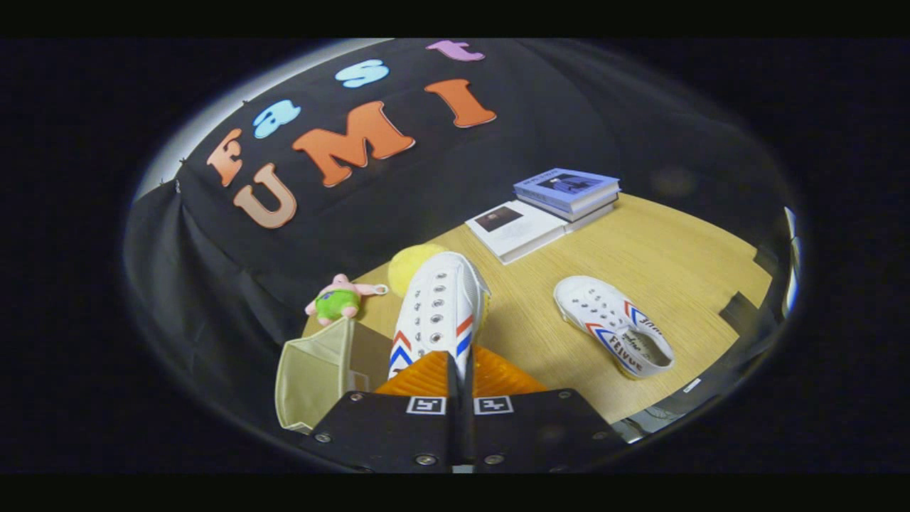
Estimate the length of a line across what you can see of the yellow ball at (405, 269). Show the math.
True size ≈ 12.4 cm
Edges: (390, 287), (429, 243)
Apparent size = √((429 - 390)² + (287 - 243)²) = 59 px
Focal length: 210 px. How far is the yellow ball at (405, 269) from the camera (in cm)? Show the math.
Depth = focal length · true size / apparent size = 210 · 12.4 / 59 = 44.1 cm
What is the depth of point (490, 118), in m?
0.57
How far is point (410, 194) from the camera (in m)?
0.66
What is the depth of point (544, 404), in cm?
6.0
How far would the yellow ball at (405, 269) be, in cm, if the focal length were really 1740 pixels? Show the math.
Depth = focal length · true size / apparent size = 1740 · 12.4 / 59 = 365.7 cm
